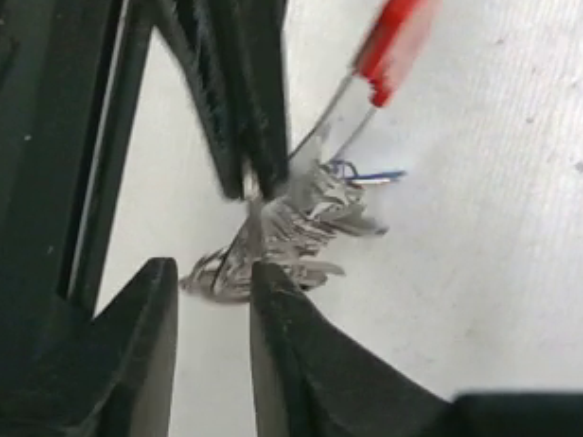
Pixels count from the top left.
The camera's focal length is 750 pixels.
Input: What's the depth to point x=332, y=373?
Output: That's 3.6 in.
Input: Quick sanity check: point x=411, y=65 more than 21 in out from the camera? (Y/N)
Output: N
Input: For this image, determine the depth of point x=559, y=384.
Output: Maybe 14.5 in.
Input: nearer the camera? point x=142, y=258 or point x=349, y=383
Output: Looks like point x=349, y=383.
Input: How far are point x=65, y=180 and point x=568, y=59 from each other?
Output: Roughly 10.4 in.
Input: Estimate the camera's range to point x=65, y=180.
Output: About 15.9 in from the camera.
